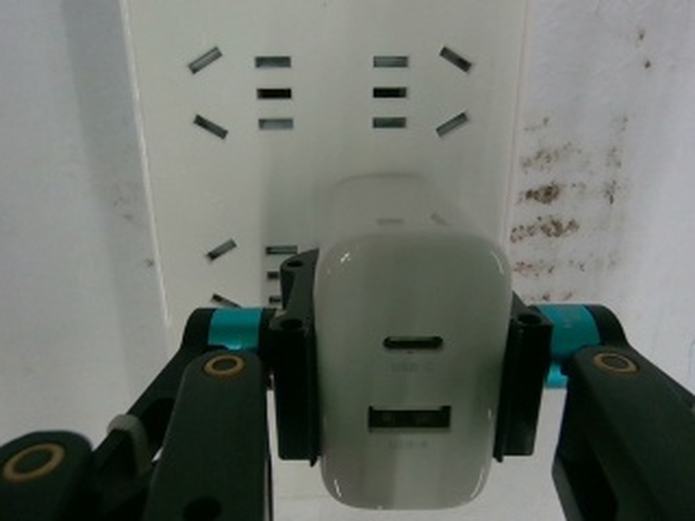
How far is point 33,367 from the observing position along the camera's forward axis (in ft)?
0.487

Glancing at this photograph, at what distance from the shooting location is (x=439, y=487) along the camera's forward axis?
0.277 ft

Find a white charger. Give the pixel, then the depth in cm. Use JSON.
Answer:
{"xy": [413, 380], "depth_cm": 7.8}

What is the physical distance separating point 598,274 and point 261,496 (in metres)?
0.138

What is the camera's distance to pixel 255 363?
72 millimetres

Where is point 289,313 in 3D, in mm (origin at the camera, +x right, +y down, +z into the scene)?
(-10, 9, 81)

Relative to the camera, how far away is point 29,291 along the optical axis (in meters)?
0.140

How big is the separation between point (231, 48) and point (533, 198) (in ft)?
0.311

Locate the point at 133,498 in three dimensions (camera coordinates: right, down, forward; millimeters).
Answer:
(-27, 29, 58)

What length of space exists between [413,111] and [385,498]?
78 mm

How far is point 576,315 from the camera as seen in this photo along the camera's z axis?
0.088 metres

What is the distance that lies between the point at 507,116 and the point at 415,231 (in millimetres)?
52

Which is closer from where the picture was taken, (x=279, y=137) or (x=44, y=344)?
(x=279, y=137)

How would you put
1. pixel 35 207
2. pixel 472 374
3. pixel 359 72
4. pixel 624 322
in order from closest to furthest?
pixel 472 374, pixel 359 72, pixel 35 207, pixel 624 322

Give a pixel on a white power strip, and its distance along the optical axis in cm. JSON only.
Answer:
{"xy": [324, 142], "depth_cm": 10.4}

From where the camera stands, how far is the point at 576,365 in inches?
2.84

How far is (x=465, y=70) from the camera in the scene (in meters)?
0.102

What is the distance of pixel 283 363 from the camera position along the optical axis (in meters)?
0.079
